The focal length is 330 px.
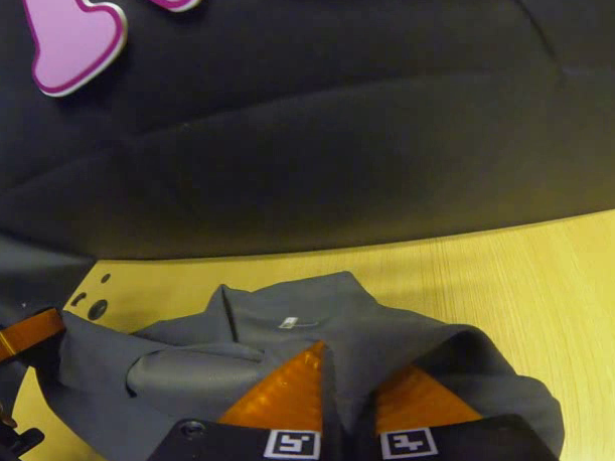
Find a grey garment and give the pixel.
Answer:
(338, 317)

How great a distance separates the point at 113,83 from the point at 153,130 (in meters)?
0.060

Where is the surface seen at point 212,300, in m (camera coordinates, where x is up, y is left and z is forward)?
(-0.101, 0.121, 0.390)

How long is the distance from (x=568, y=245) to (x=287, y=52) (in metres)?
0.361

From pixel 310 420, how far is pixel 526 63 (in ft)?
0.814

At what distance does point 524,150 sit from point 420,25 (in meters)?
0.153

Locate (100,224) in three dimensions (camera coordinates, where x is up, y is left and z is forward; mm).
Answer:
(2, 315, 417)

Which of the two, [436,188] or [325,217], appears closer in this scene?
[436,188]

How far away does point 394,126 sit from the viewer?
0.714 feet

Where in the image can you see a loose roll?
[185, 366]

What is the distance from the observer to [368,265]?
1.240 ft

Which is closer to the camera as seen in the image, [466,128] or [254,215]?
[466,128]

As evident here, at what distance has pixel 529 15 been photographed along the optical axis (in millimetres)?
118

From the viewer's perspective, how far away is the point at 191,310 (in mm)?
424

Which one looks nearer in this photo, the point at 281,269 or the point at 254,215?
the point at 254,215

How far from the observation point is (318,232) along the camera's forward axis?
0.363 meters

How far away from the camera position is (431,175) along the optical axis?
0.862 ft

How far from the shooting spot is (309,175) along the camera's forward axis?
27.6 cm

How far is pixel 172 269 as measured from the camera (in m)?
0.515
